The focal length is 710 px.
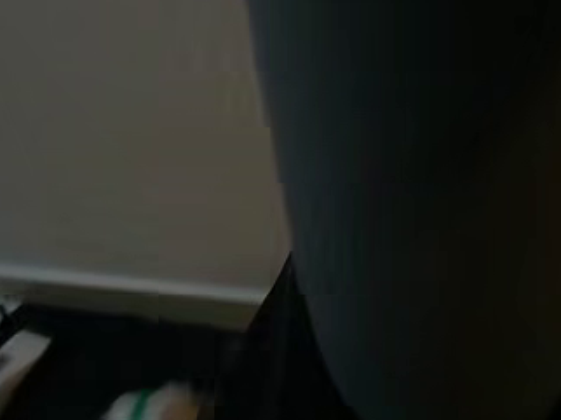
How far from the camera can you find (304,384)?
0.219ft

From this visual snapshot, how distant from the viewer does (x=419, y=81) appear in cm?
4.7

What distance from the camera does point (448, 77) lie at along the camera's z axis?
0.047 m

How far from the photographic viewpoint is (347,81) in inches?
1.97

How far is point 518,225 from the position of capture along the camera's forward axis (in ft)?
0.177

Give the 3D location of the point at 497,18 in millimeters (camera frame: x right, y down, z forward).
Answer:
(14, -12, 43)

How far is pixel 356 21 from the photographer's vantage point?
0.153ft

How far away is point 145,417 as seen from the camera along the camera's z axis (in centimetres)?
84.9

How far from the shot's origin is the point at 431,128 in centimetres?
4.9

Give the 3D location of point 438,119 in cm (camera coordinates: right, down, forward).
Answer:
(1.1, -0.6, 4.9)

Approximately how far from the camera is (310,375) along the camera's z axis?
68mm

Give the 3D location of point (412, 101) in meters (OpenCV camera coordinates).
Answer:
(0.009, -0.008, 0.049)
